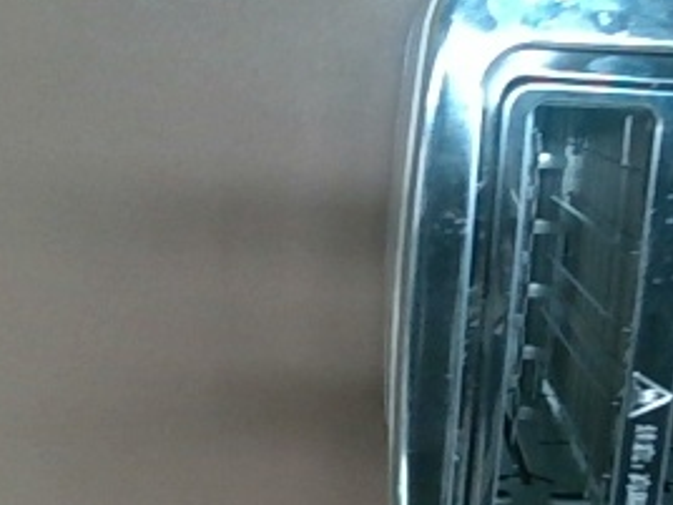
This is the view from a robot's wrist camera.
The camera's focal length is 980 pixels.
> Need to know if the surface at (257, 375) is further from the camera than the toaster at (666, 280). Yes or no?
Yes
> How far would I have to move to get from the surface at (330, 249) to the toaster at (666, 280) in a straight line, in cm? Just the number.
21.0
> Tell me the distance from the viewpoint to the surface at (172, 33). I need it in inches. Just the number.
17.9
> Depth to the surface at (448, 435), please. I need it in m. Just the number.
0.294
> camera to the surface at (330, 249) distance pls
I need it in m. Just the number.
0.472
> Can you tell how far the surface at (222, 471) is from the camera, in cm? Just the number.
49.4
